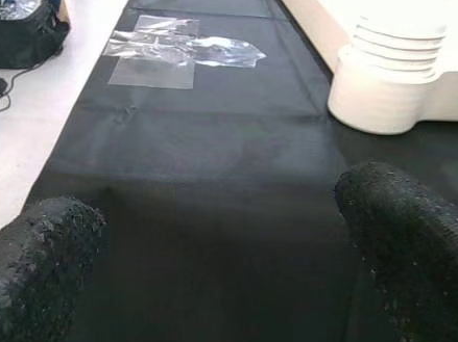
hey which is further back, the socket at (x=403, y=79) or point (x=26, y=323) socket at (x=403, y=79)
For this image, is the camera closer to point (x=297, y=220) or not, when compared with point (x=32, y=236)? No.
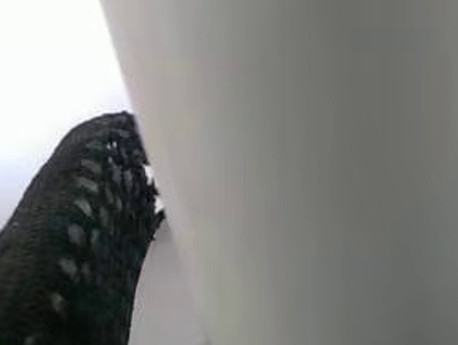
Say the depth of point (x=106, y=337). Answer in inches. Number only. 2.5
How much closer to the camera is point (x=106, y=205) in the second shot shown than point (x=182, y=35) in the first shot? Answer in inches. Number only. 13.6
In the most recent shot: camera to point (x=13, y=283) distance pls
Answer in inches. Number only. 2.4
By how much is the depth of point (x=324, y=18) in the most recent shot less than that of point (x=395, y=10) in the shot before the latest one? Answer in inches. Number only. 8.3
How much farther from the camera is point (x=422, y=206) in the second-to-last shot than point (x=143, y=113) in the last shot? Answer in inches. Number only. 0.9
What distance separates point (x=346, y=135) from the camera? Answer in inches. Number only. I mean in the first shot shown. 11.5
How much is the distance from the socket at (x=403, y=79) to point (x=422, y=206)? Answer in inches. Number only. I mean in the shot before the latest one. 8.3
